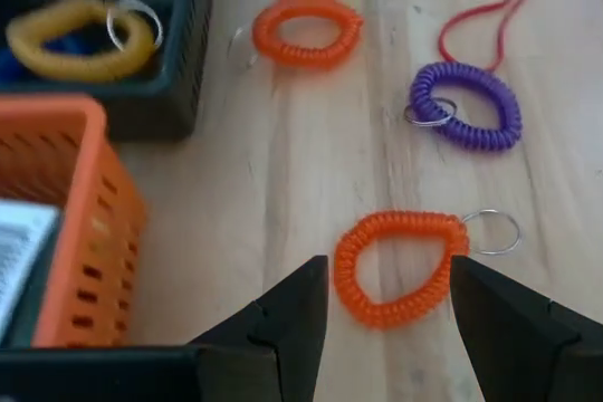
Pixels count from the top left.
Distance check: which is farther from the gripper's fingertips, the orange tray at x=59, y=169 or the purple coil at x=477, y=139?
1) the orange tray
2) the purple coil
1

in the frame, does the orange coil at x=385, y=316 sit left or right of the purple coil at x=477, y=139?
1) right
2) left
2

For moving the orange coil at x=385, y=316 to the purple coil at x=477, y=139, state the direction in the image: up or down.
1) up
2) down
1

